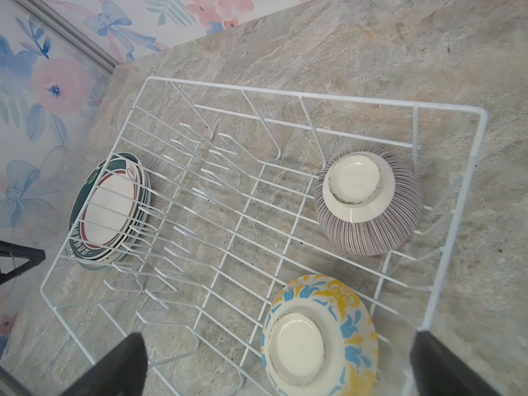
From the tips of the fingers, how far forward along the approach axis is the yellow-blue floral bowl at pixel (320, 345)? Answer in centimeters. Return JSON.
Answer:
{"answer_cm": 9.1}
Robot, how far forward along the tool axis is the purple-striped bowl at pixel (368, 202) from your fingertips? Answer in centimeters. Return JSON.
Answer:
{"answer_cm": 15.9}
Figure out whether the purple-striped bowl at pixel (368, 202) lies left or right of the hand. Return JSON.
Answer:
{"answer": "right"}
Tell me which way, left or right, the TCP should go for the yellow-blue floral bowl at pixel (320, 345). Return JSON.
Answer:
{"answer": "right"}
